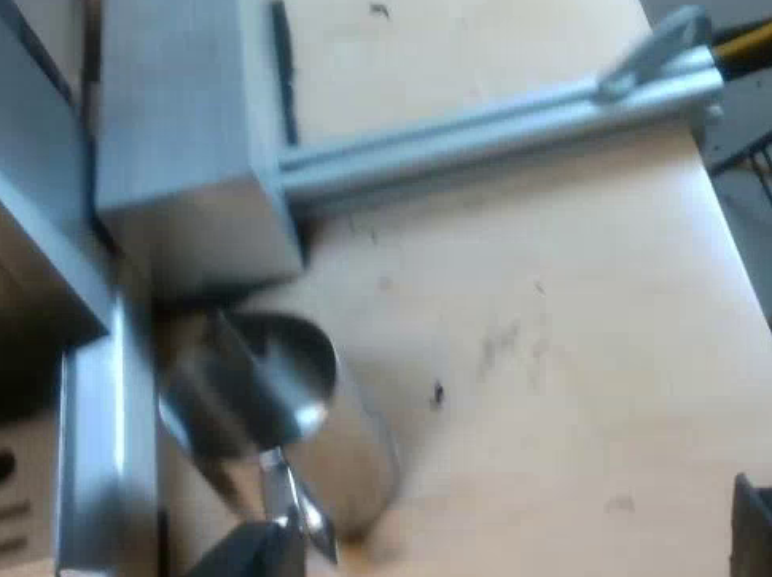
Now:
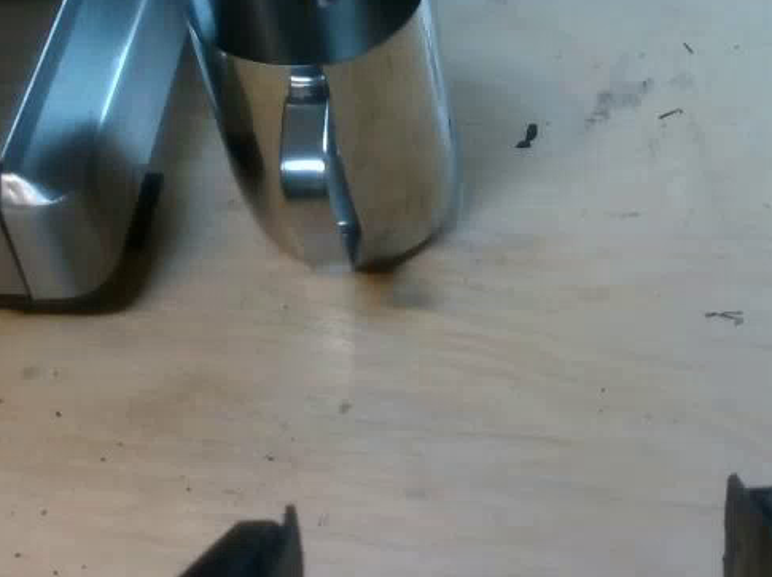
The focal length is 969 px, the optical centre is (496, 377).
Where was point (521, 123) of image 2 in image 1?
[427, 384]
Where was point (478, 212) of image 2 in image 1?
[416, 469]
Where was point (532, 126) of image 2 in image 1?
[437, 385]
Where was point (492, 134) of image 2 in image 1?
[410, 400]
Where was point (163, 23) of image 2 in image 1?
[139, 399]
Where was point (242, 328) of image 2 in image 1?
out of view
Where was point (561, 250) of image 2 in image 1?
[486, 484]
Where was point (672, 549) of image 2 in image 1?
out of view
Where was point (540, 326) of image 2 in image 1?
[487, 552]
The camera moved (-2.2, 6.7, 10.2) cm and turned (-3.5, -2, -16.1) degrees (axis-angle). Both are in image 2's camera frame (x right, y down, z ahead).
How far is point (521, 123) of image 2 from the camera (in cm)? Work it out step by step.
In image 1: (427, 384)
Lens distortion: small
Without the rotation = (427, 384) rotated by (3.5, 2, 16.1) degrees = (469, 311)
Parallax in y = 311 - 123 = 188 px
Pixels from centre = 311 - 377 = -66 px
Depth = (focal length * move down - pixels from centre * move ahead) / parallax = (969 * 6.7 - (-66) * 10.2) / 188 = (6492.3 - (-673.2)) / 188 = 7165.5 / 188 = 38.1 cm
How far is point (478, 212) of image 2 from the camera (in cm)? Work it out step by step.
In image 1: (416, 469)
Lens distortion: small
Without the rotation = (416, 469) rotated by (3.5, 2, 16.1) degrees = (436, 389)
Parallax in y = 389 - 212 = 177 px
Pixels from centre = 389 - 377 = 12 px
Depth = (focal length * move down - pixels from centre * move ahead) / parallax = (969 * 6.7 - 12 * 10.2) / 177 = (6492.3 - 122.4) / 177 = 6369.9 / 177 = 36.0 cm
